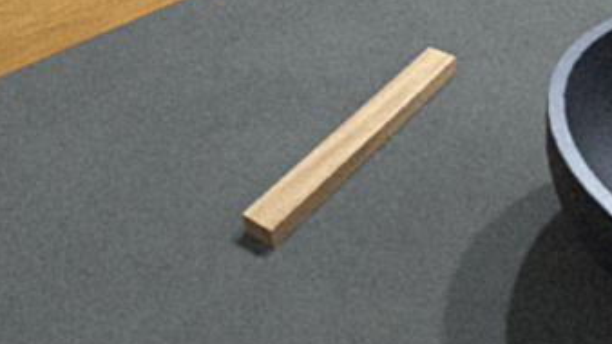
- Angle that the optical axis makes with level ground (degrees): 44°
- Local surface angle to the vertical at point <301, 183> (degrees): 89°
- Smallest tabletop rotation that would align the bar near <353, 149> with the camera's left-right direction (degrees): 50°
